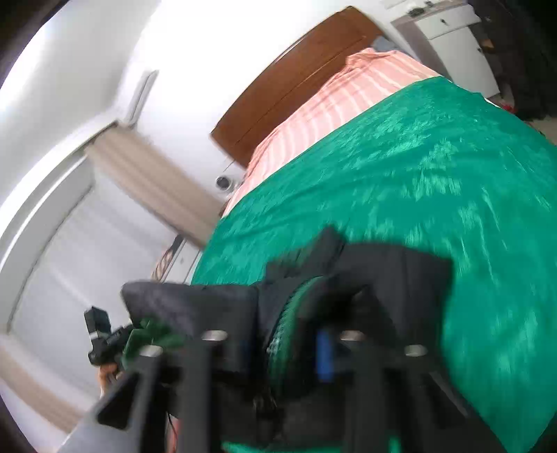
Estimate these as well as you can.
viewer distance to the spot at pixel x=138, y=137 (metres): 2.08
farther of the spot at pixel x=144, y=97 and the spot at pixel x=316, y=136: spot at pixel x=144, y=97
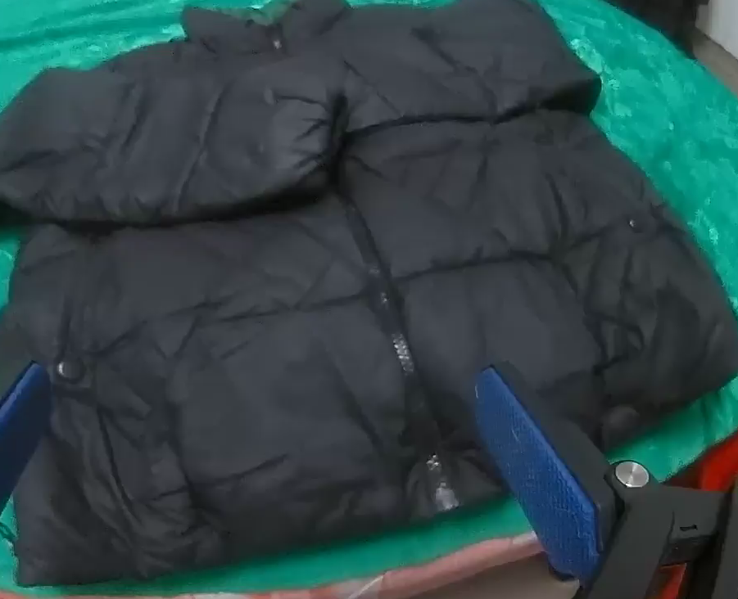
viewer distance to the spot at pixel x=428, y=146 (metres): 0.38
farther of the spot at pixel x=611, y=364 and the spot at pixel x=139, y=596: spot at pixel x=611, y=364
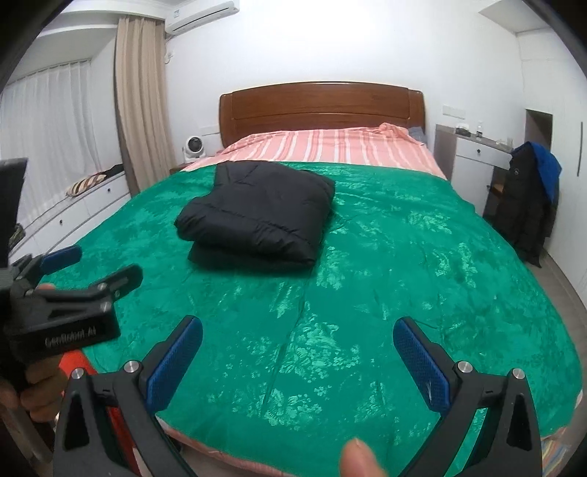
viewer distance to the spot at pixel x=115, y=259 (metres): 0.49
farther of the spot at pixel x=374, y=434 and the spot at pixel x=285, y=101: spot at pixel x=285, y=101
